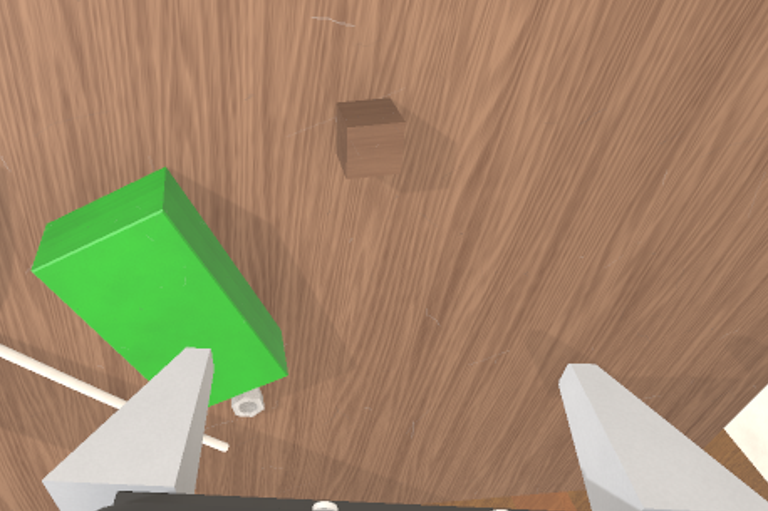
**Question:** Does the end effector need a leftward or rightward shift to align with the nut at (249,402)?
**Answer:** left

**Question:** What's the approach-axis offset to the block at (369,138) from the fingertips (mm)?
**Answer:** approx. 116 millimeters

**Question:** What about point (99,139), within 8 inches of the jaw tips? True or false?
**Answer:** true

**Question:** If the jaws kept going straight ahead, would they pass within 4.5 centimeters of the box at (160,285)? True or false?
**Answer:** false

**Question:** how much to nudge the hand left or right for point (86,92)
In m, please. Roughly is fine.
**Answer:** 0.12 meters to the left

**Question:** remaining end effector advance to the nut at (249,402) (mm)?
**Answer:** approx. 120 millimeters

